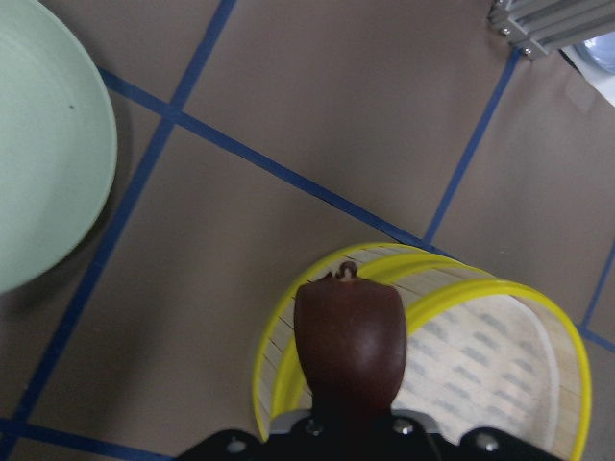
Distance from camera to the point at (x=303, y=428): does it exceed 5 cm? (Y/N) Y
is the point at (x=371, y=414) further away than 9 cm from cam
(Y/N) Y
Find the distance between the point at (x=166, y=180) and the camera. The picture puts the point at (x=166, y=180) at a depth of 31.8 cm.
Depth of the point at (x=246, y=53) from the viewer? The z-distance from the camera to the point at (x=246, y=53) is 33.1 cm.
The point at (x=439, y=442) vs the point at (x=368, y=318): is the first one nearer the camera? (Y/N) Y
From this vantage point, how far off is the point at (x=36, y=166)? The point at (x=36, y=166) appears at a camera distance of 28.2 cm.
